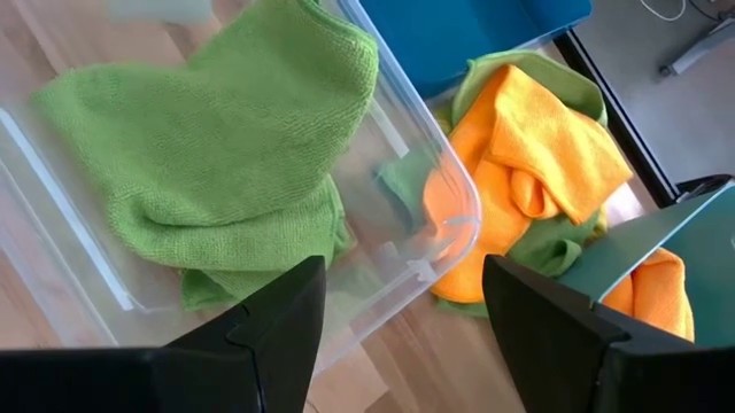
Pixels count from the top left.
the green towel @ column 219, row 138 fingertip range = 15.3 cm.
